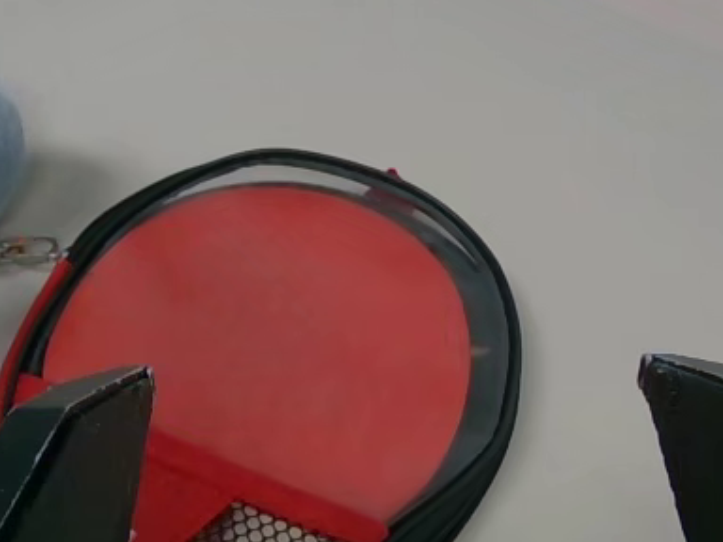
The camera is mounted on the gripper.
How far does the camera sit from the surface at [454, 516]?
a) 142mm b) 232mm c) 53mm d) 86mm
b
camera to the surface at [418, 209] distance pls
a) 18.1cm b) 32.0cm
b
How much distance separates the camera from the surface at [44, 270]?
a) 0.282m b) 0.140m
a
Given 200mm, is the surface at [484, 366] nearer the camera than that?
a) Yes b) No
b
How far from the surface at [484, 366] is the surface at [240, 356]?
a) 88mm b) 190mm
a
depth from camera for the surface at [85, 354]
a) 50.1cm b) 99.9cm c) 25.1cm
c
